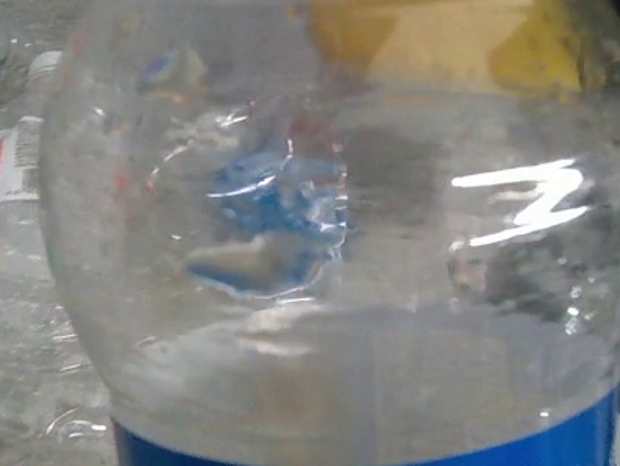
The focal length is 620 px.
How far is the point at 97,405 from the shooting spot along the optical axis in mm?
292

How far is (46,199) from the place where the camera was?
0.875 ft

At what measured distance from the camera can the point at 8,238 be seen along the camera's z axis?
10.45 inches

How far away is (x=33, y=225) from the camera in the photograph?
26.9 centimetres

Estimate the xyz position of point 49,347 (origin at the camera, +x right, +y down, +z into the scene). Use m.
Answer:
(-0.123, 0.055, 0.299)

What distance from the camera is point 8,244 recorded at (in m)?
0.265

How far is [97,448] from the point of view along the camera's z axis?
0.281 m

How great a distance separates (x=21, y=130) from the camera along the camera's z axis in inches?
11.49

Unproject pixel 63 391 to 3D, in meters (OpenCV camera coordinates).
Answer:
(-0.114, 0.074, 0.290)

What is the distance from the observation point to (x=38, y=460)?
26.8 centimetres

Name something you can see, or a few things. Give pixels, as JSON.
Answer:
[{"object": "blue-labelled bottle", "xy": [359, 365]}]
